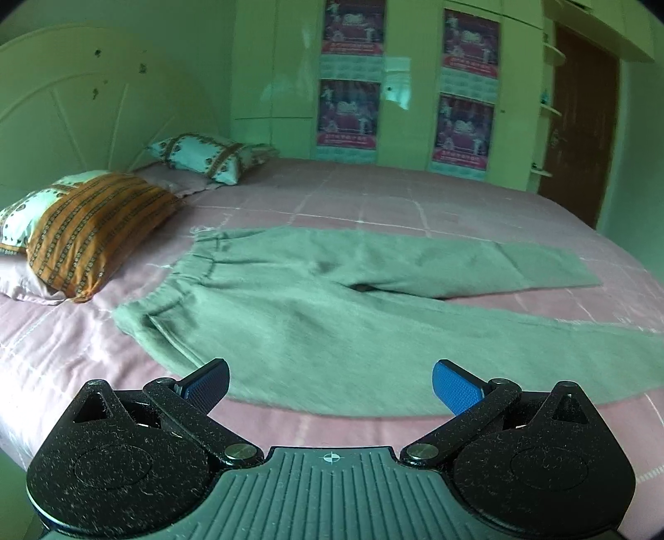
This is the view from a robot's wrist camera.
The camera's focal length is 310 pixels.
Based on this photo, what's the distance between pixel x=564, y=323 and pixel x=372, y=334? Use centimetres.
31.5cm.

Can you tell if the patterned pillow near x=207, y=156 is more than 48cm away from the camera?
Yes.

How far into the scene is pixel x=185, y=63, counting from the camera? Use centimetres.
112.6cm.

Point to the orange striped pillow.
x=95, y=233

